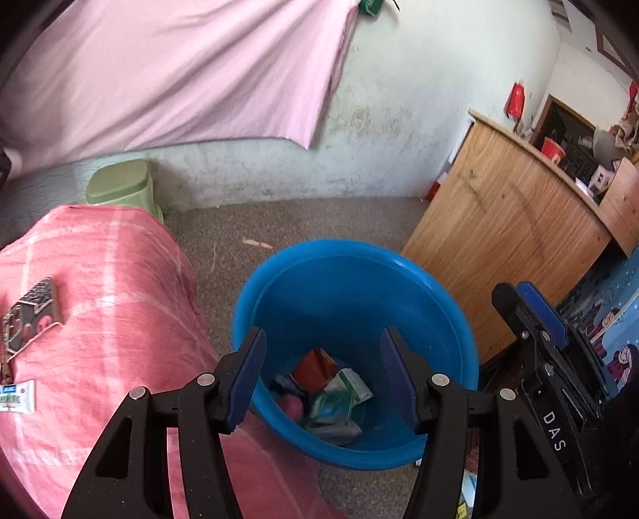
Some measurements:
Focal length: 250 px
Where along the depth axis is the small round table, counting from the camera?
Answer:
No small round table in view.
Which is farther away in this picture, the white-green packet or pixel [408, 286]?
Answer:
The white-green packet.
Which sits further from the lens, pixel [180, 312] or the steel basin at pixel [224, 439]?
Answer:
Not found.
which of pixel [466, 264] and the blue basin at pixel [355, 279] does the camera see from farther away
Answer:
Pixel [466, 264].
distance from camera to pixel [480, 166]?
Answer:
About 419 mm.
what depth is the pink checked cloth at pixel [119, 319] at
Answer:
About 118 mm.
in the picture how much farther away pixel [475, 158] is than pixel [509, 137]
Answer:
About 88 mm.
